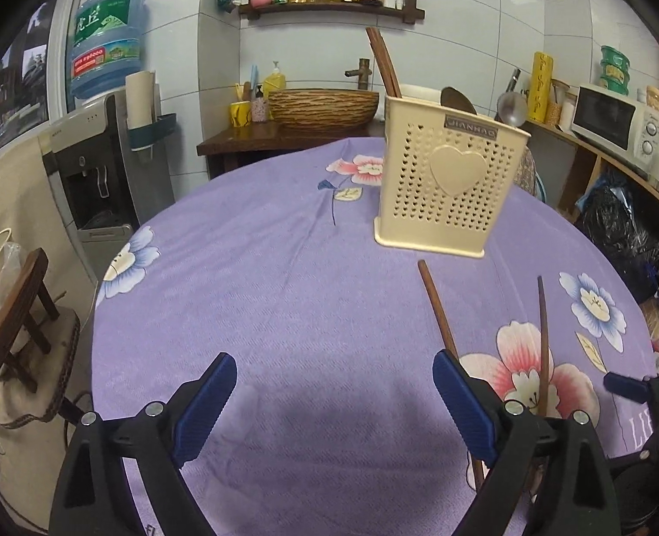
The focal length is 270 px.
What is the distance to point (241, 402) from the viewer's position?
0.15 meters

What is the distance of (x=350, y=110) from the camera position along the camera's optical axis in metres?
0.71

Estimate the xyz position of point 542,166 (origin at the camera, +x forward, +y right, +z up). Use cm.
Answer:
(95.3, 105.9, 52.6)

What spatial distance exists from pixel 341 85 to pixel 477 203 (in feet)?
3.43

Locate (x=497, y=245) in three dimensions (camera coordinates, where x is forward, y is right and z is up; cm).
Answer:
(29.9, 21.9, 3.1)

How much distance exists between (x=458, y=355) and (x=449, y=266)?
0.11 meters

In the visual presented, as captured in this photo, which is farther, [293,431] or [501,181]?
[501,181]

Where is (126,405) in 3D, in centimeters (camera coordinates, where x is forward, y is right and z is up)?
(13.1, -14.7, -9.6)

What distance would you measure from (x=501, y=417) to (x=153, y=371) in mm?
211

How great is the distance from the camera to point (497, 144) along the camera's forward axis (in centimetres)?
19.0

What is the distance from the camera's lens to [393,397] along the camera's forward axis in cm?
15.6

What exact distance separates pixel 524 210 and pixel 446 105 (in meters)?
0.30

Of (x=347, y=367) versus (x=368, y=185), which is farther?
(x=368, y=185)

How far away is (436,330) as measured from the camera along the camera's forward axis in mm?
199

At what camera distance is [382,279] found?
0.799 ft

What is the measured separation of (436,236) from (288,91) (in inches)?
27.16

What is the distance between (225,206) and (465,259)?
0.31 meters

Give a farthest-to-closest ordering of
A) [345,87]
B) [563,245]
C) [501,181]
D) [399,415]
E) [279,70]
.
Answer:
[345,87]
[279,70]
[563,245]
[501,181]
[399,415]

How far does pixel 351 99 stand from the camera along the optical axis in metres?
0.68

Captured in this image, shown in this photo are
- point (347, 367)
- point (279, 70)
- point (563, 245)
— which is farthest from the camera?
point (279, 70)

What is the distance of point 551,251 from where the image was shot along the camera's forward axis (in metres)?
0.30

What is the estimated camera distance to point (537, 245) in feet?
1.02

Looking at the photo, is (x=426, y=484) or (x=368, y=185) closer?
(x=426, y=484)
